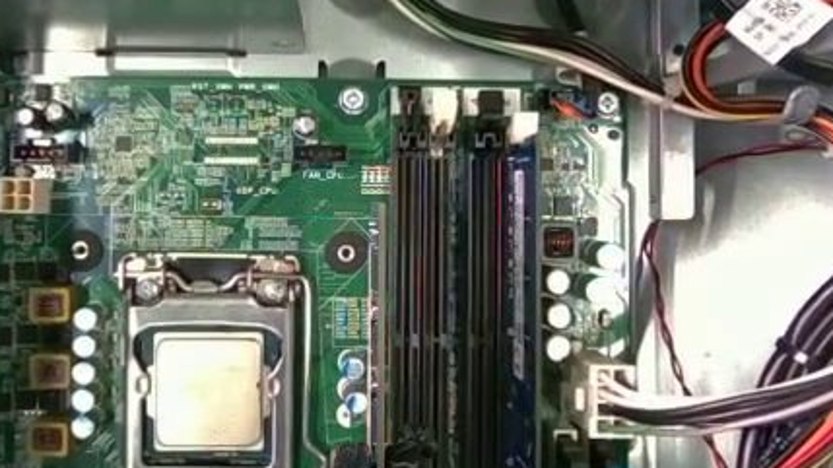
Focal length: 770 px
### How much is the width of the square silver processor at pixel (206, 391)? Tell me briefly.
Somewhere near 3.1 cm.

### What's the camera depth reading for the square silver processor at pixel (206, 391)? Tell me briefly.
Depth: 21.1 cm.

